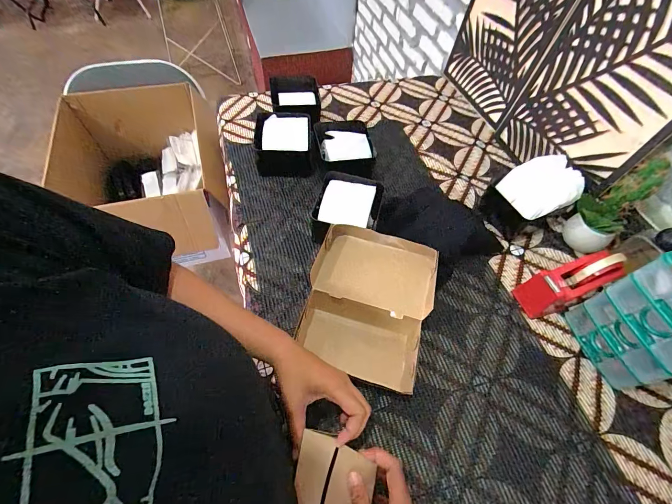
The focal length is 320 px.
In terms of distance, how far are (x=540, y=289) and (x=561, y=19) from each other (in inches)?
21.63

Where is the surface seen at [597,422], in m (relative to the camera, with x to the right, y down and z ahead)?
(0.388, 0.254, 0.471)

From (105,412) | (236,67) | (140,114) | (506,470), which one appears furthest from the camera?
(236,67)

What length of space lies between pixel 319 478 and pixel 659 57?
791 mm

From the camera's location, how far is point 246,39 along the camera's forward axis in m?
2.19

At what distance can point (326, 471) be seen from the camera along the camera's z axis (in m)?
0.33

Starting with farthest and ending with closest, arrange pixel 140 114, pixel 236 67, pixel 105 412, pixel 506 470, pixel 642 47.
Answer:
pixel 236 67 > pixel 140 114 > pixel 642 47 > pixel 506 470 > pixel 105 412

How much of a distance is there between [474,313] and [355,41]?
1.63 m

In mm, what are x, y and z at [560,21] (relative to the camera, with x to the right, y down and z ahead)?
(452, -464, 635)

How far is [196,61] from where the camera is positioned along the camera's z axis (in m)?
2.15

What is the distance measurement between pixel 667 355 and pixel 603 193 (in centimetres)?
31.8

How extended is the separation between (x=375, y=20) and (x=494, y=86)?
0.96 metres

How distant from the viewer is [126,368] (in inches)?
7.29

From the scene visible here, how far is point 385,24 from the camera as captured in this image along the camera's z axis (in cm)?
141.8

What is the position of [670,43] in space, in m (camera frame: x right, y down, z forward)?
(0.522, -0.325, 0.490)

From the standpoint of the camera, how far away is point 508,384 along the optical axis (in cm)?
49.5

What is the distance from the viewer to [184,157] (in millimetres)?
1086

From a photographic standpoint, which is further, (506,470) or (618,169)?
(618,169)

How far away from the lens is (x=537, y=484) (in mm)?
427

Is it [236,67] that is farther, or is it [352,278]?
[236,67]

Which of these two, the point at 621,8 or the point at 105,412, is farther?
the point at 621,8

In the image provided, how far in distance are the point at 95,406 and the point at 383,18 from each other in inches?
67.11

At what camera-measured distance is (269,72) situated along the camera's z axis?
2.19 m
